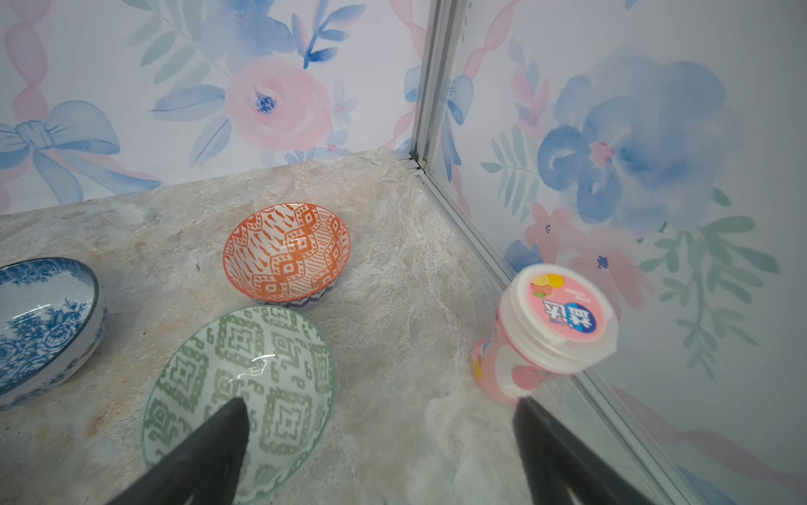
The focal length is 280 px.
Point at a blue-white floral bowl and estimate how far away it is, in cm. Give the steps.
Position in the image: (51, 300)
Endpoints: (53, 257), (53, 387)
Span in the image = 387 - 257 = 130 px
Real span ≈ 10.8 cm
Depth = focal length × real span / span in the image = 280 × 10.8 / 130 = 23.3 cm
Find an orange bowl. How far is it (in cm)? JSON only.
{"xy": [287, 251], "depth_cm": 31.8}
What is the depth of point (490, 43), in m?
0.35
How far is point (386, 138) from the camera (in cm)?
50.1
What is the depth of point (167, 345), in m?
0.26
